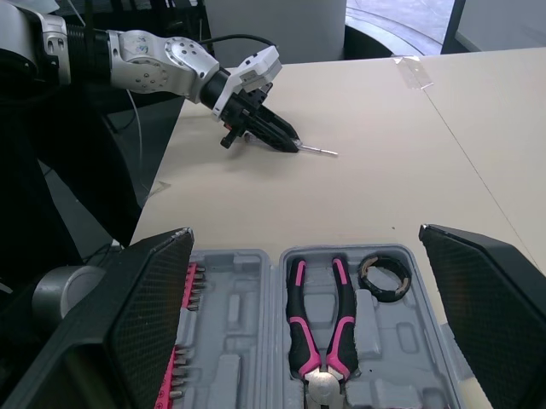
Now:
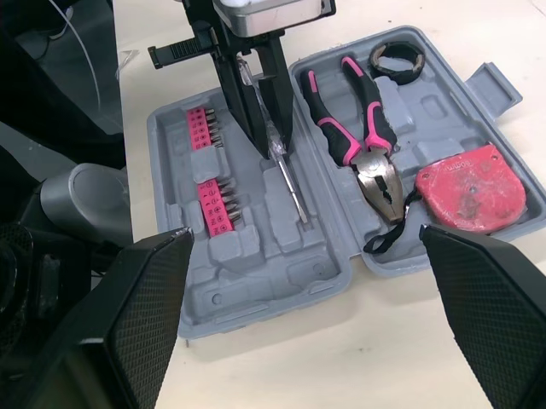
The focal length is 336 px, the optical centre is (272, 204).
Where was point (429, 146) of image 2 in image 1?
[386, 389]
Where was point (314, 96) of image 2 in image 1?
[295, 290]
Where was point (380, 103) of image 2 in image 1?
[353, 319]
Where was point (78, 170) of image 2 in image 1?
[80, 273]
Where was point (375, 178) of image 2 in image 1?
[321, 405]
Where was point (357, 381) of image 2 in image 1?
out of view
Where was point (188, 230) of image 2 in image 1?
on the gripper
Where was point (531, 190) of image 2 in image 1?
out of view
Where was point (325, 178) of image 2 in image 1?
[274, 386]
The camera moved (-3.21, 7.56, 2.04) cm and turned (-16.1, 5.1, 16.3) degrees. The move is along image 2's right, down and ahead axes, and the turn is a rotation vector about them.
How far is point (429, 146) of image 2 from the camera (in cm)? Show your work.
Same point in image 1: (386, 389)
Lens distortion: small
Without the rotation = (386, 389) rotated by (16.1, -5.1, -16.3) degrees = (374, 248)
Shift in y = 248 - 146 = 102 px
Pixels from centre = 248 - 204 = 44 px
Depth = (focal length × move down - pixels from centre × move ahead) / shift = (336 × 7.56 - 44 × 2.04) / 102 = (2540.16 - 89.76) / 102 = 2450.4 / 102 = 24.0 cm
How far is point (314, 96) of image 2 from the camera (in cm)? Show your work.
Same point in image 1: (295, 290)
Lens distortion: small
Without the rotation = (295, 290) rotated by (16.1, -5.1, -16.3) degrees = (274, 189)
Shift in y = 189 - 96 = 93 px
Pixels from centre = 189 - 204 = -15 px
Depth = (focal length × move down - pixels from centre × move ahead) / shift = (336 × 7.56 - (-15) × 2.04) / 93 = (2540.16 - (-30.6)) / 93 = 2570.76 / 93 = 27.6 cm
